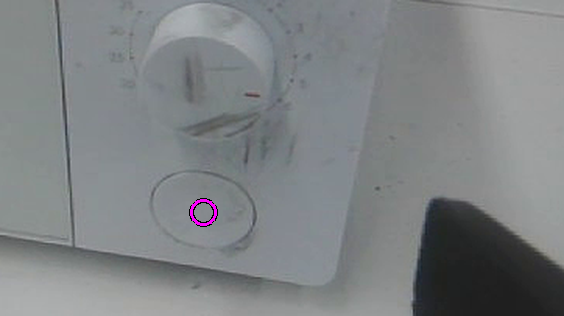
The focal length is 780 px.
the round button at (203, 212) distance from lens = 26 cm
